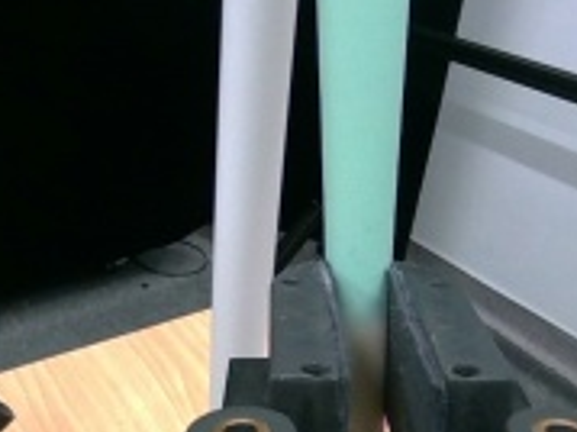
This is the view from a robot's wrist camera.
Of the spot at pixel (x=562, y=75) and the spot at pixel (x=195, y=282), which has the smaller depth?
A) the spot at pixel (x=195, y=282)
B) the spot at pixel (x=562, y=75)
B

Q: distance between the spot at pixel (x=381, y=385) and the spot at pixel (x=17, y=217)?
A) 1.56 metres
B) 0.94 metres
A

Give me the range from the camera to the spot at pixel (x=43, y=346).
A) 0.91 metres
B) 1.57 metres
B

